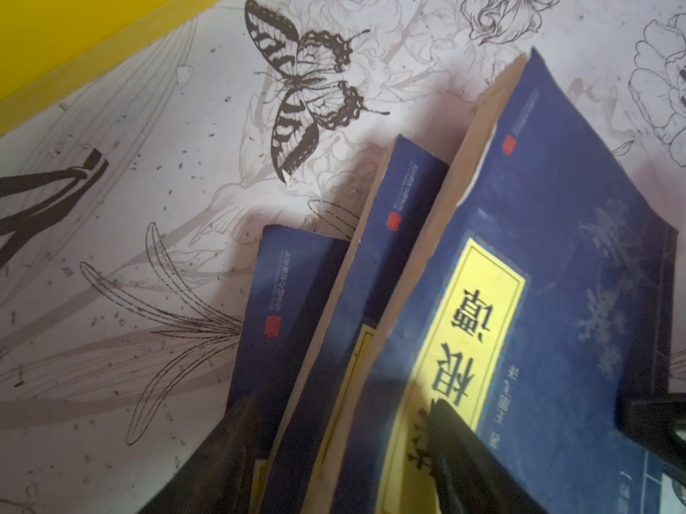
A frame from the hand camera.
Does the camera see the spot at pixel (281, 185) at a greater distance than the spot at pixel (250, 487)?
A) No B) Yes
Answer: B)
Taking depth into account, what's the distance between the spot at pixel (281, 185) and the spot at pixel (153, 437)?
A) 22.8 centimetres B) 11.4 centimetres
Answer: B)
depth of the spot at pixel (343, 297)
A) 44.4 centimetres B) 21.2 centimetres C) 4.8 centimetres D) 10.1 centimetres
Answer: D)
How far is the spot at pixel (153, 437) from where the picture was taken?
A) 11.9 centimetres B) 22.0 centimetres
Answer: A)
